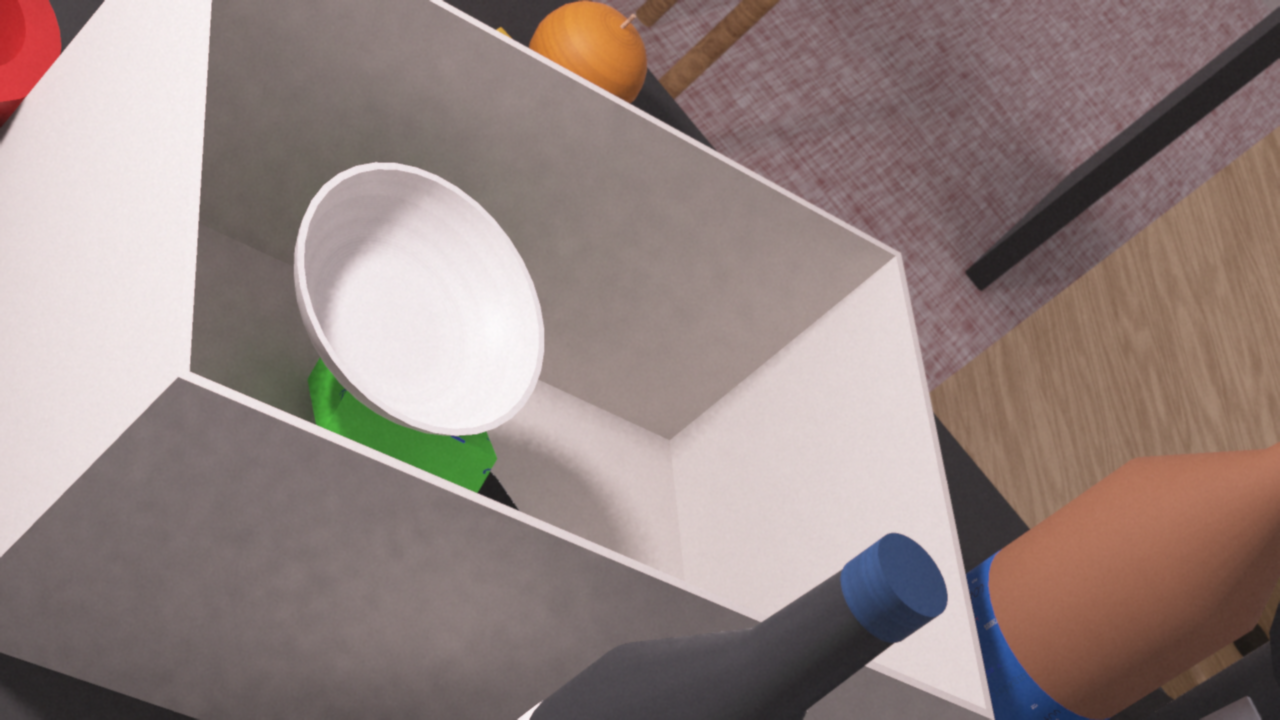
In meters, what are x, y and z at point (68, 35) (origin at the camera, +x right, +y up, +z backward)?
(-0.262, 0.149, -1.110)

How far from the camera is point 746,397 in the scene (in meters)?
1.197

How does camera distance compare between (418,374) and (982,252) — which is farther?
(982,252)

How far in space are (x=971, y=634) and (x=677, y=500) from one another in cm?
24.2

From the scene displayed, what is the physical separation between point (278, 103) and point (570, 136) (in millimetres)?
128

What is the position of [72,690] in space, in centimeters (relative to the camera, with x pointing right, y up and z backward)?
(-21.2, -12.3, -90.2)

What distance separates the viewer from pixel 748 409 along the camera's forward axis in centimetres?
119.2

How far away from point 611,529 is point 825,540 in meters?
0.115

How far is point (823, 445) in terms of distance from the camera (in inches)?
44.58

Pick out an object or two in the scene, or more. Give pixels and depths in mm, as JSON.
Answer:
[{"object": "bowl", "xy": [418, 300], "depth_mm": 1038}]

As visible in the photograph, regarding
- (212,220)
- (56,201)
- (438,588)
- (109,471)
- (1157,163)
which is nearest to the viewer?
(109,471)

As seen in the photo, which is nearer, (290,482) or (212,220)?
(290,482)

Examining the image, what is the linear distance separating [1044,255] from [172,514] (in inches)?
105.56

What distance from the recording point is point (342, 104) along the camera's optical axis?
104.4 centimetres

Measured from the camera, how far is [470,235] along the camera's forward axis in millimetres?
1049

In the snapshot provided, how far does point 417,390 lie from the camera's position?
3.336 feet

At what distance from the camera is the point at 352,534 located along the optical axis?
85.3 centimetres

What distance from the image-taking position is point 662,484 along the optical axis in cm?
121.1
